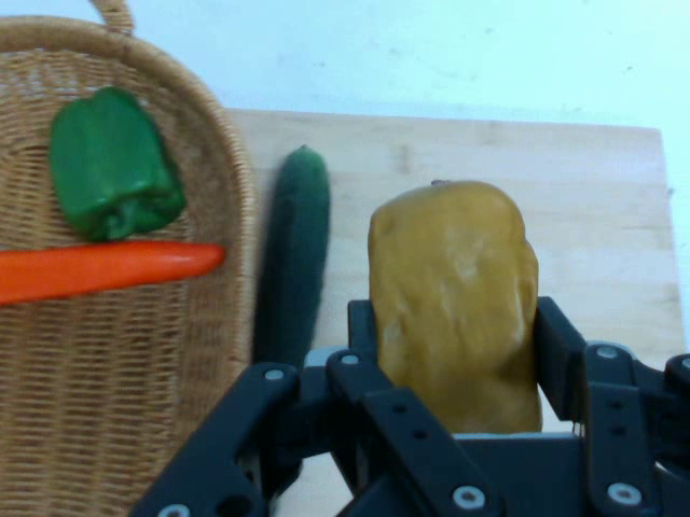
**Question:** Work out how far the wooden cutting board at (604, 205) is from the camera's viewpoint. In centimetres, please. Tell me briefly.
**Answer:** I'd say 46.2 centimeters.

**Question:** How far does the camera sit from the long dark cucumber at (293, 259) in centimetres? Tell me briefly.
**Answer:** That's 40.0 centimeters.

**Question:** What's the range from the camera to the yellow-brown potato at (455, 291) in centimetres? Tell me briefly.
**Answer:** 17.7 centimeters or so.

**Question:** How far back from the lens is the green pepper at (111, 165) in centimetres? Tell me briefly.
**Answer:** That's 37.1 centimeters.

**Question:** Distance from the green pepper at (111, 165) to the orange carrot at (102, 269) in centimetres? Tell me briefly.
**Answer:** My estimate is 6.2 centimeters.

